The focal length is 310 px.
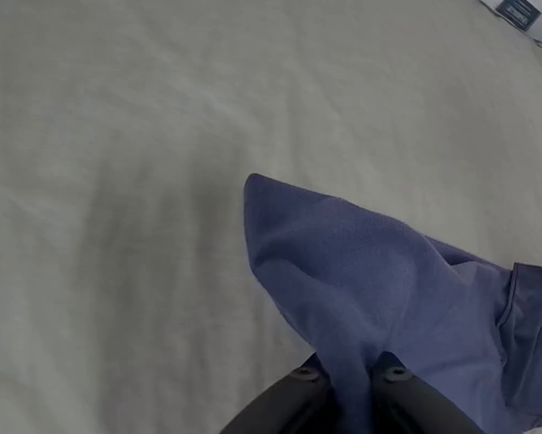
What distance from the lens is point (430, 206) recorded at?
0.250 m

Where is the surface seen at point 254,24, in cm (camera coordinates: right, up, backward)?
(-2.9, 20.3, -29.2)

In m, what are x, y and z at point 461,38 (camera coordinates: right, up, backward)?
(0.334, 0.345, -0.439)

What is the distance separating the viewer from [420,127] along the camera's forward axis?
0.948 ft

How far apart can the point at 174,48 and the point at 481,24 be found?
740mm

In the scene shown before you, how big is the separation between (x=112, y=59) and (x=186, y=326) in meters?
0.228

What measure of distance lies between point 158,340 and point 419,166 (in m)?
0.259

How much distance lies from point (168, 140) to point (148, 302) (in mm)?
112

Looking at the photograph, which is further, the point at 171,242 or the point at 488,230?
the point at 488,230

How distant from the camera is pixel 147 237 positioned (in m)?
0.187

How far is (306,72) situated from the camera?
278 millimetres

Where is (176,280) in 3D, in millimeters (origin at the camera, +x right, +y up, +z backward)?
(-58, -37, -181)

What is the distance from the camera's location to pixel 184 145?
218 mm

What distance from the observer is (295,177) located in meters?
0.228

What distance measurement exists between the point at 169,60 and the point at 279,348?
244 mm

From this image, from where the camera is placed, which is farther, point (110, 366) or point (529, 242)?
point (529, 242)

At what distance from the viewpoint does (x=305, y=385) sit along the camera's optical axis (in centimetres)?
8.4

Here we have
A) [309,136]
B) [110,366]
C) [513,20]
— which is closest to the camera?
[110,366]

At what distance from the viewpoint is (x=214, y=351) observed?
0.552 ft

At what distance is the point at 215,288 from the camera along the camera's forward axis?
184 mm

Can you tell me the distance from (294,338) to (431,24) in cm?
54.9

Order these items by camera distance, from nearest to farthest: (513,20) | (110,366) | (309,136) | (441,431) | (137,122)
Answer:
(441,431) → (110,366) → (137,122) → (309,136) → (513,20)

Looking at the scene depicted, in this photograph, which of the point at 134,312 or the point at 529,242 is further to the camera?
the point at 529,242
